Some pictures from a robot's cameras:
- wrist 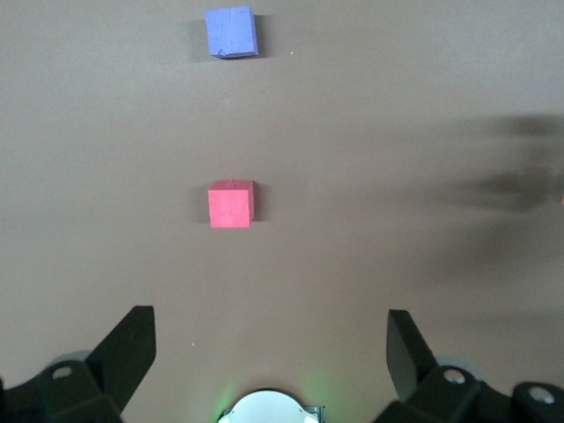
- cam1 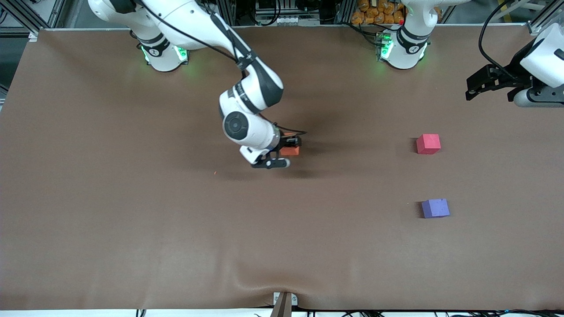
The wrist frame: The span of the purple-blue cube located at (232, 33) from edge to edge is 68 mm.
